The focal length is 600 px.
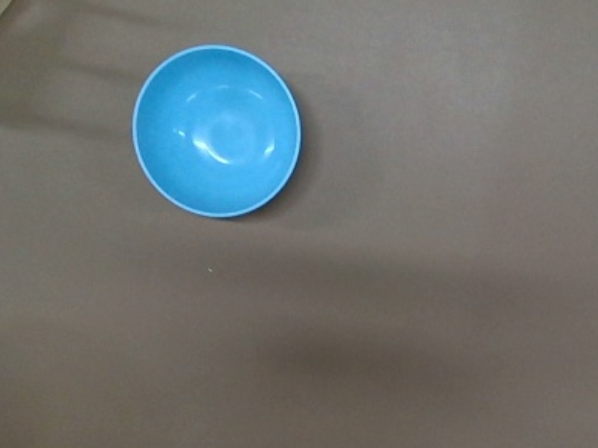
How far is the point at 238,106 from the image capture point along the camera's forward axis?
521 mm

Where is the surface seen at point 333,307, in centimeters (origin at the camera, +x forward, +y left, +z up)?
(54.1, -3.2, -7.6)

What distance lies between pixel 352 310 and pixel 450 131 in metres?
0.181

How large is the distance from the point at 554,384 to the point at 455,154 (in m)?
0.230

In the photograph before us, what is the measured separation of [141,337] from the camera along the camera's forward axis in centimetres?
57.3

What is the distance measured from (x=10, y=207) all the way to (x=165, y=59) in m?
0.197

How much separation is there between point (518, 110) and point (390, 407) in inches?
11.48

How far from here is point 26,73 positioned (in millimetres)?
559

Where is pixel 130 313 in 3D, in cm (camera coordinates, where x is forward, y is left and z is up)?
(57.1, 15.3, -8.3)

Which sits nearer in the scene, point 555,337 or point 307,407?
point 555,337

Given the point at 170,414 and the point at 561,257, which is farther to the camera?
the point at 170,414

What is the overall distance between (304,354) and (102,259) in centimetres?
20.3

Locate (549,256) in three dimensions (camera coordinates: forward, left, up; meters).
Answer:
(0.505, -0.222, -0.028)

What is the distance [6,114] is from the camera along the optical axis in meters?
0.566

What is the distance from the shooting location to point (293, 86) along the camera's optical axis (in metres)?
0.524

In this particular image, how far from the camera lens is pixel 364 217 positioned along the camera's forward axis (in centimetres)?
52.7

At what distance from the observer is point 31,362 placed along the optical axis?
59.3 cm

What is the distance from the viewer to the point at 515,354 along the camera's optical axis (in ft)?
1.705

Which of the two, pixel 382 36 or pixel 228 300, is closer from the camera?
pixel 382 36

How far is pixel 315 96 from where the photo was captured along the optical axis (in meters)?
0.522

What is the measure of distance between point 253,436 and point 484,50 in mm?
409
